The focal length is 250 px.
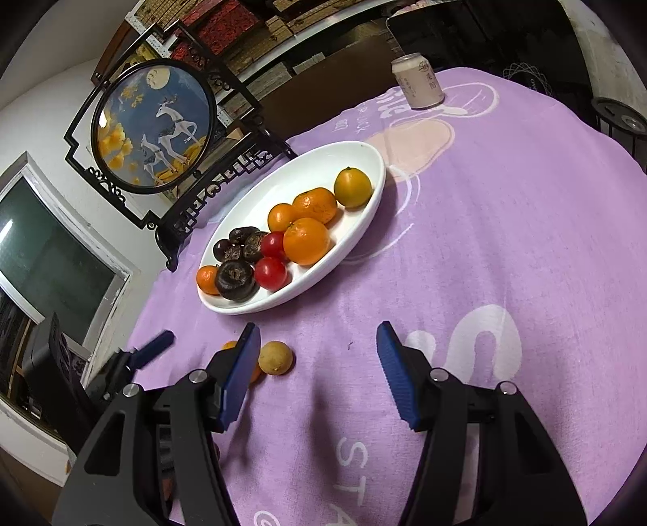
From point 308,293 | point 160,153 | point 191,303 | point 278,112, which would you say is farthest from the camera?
point 278,112

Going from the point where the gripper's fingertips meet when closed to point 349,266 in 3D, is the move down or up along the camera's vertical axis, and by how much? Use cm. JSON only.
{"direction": "up", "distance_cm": 3.5}

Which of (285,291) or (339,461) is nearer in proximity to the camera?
(339,461)

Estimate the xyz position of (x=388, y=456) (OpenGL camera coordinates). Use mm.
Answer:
(36, -102, -100)

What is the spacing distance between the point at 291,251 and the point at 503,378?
180mm

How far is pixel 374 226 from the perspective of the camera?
0.22 m

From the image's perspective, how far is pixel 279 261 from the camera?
0.715 feet

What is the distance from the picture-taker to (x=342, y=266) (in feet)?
0.69

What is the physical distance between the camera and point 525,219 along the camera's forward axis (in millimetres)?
127

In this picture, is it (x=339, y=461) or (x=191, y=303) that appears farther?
(x=191, y=303)

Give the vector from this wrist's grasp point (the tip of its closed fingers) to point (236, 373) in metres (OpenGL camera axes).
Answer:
(-0.033, -0.005, 0.045)

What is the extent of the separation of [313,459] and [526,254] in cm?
18.3

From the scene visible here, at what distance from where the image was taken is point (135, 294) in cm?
110.9

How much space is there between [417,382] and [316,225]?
154mm

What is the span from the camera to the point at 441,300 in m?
0.14

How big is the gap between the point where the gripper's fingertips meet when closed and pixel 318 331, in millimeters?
55

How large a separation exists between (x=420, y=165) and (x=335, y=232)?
11.6 centimetres

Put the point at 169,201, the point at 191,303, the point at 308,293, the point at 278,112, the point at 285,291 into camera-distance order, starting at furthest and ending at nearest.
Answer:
the point at 169,201 > the point at 278,112 > the point at 191,303 > the point at 308,293 > the point at 285,291

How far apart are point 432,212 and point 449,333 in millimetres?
103

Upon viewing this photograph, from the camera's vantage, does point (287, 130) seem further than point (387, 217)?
Yes

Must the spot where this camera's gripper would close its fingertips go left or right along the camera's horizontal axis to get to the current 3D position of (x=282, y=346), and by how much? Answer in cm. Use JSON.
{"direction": "left", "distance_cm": 2.9}

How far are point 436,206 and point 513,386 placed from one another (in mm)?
158

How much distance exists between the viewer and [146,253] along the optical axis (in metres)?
1.22

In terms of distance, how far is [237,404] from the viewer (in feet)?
0.26

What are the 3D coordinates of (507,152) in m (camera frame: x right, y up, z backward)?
(0.174, 0.104, -0.165)

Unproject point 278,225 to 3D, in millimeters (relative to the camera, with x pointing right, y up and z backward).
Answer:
(-43, 40, -254)

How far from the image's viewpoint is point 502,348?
9.8cm
